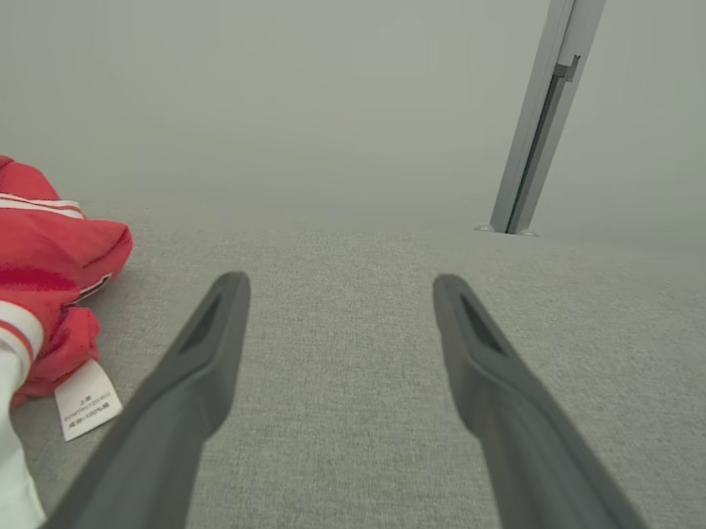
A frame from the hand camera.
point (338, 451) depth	9in
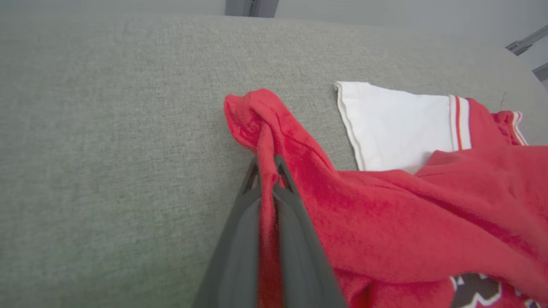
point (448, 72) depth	8in
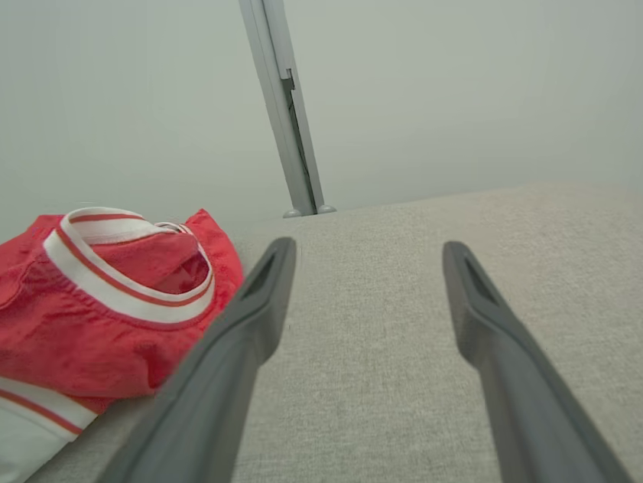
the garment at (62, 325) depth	8in
